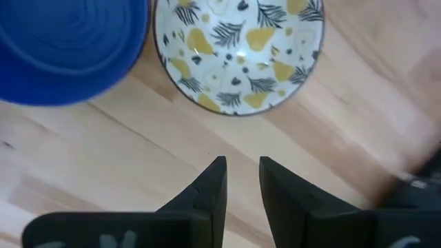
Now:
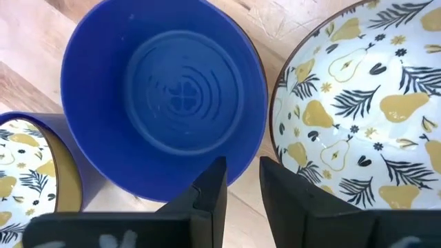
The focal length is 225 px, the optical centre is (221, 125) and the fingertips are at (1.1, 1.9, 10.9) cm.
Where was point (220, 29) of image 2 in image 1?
out of view
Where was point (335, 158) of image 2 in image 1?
[215, 79]
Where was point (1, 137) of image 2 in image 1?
out of view
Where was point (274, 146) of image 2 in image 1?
[158, 52]
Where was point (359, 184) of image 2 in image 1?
[230, 95]
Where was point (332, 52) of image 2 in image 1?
out of view
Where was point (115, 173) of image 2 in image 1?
out of view
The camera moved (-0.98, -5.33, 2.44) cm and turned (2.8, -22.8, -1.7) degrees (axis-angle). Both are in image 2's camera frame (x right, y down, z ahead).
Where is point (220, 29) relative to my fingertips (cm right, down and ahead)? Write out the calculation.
Match in image 1: out of view, so can't triangulate
Depth by eye ~ 12.5 cm
Right of the camera = (x - centre x) * depth / focal length = (220 - 221) * 12.5 / 225 = -0.1 cm
Down from the camera = (y - centre y) * depth / focal length = (29 - 125) * 12.5 / 225 = -5.3 cm
From the fingertips = (right, down, depth) - fingertips = (-0.1, -5.3, 12.5) - (1.1, 1.9, 10.9) = (-1.2, -7.2, 1.6) cm
Would the fingertips close on that exact spot? no
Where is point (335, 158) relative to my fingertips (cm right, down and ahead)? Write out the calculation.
Match in image 1: (215, 79)
Lens distortion: small
With the camera's turn undone = (215, 79) rotated by (-2.8, 22.8, 1.7) degrees = (310, 89)
Disparity in y = 89 - 158 = -69 px
Pixels from centre = 89 - 125 = -36 px
Depth = (focal length * move down - pixels from centre * move ahead) / disparity = (225 * (-5.33) - (-36) * 2.44) / (-69) = (-1199.25 - (-87.84)) / (-69) = -1111.41 / (-69) = 16.1 cm
Right of the camera = (x - centre x) * depth / focal length = (335 - 221) * 16.1 / 225 = 8.2 cm
Down from the camera = (y - centre y) * depth / focal length = (158 - 125) * 16.1 / 225 = 2.4 cm
From the fingertips = (right, down, depth) - fingertips = (8.2, 2.4, 16.1) - (1.1, 1.9, 10.9) = (7.1, 0.5, 5.2) cm
Would the fingertips close on that exact spot? no
